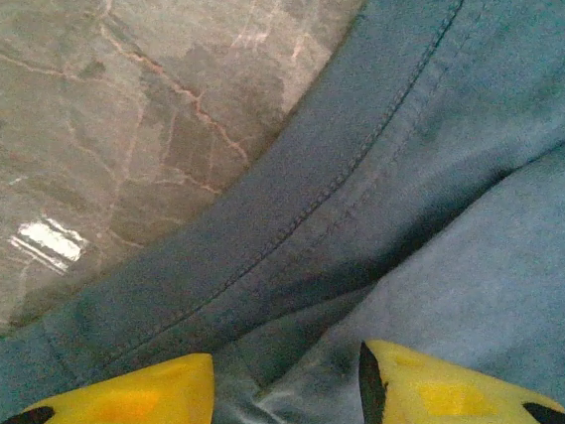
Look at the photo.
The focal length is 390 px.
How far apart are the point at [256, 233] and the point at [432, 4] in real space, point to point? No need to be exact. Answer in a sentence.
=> The segment joining the point at [256, 233] and the point at [432, 4] has a length of 7 centimeters.
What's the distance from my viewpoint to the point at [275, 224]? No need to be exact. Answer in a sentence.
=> In this image, the depth of the point at [275, 224] is roughly 9 centimeters.
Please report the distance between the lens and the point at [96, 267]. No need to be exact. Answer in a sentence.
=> In camera coordinates, the point at [96, 267] has a depth of 9 centimeters.
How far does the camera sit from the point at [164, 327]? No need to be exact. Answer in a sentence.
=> In camera coordinates, the point at [164, 327] has a depth of 9 centimeters.
